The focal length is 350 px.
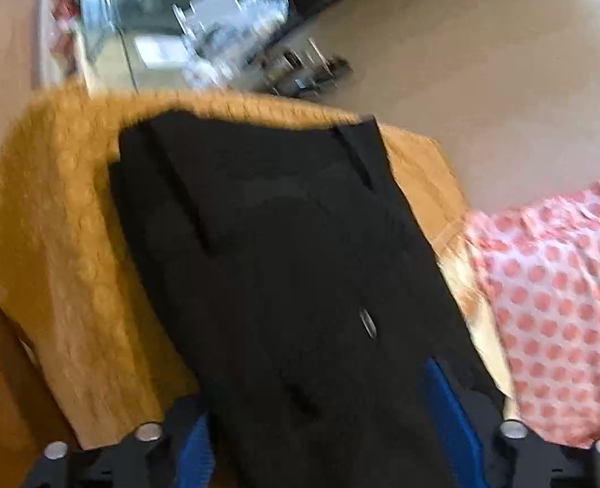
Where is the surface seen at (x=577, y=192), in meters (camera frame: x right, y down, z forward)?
(0.486, -0.106, 0.462)

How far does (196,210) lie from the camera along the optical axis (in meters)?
0.103

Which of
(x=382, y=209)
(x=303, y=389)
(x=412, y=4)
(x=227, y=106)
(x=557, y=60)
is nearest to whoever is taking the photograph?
(x=303, y=389)

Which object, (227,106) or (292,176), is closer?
(292,176)

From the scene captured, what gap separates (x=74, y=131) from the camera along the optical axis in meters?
0.106

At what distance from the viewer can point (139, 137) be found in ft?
0.331

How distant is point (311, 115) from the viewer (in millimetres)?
244

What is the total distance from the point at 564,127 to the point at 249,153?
61.4 centimetres

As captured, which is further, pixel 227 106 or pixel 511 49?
pixel 511 49

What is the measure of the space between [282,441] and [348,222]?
0.364ft

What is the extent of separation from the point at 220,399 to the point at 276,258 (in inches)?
2.19

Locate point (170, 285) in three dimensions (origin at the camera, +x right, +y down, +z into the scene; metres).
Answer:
(-0.037, 0.011, 0.095)

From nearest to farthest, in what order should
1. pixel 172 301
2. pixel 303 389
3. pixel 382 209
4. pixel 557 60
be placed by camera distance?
1. pixel 172 301
2. pixel 303 389
3. pixel 382 209
4. pixel 557 60

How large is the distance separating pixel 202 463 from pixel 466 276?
41.9cm

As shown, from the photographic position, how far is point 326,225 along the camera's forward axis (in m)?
0.159

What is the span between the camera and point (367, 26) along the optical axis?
2.042ft

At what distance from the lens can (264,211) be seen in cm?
12.8

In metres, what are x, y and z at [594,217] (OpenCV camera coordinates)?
(0.493, -0.060, 0.427)

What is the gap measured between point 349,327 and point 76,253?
0.113m

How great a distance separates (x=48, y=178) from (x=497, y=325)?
565 mm

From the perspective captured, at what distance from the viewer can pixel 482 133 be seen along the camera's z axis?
554 millimetres

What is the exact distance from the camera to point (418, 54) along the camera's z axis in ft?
1.919
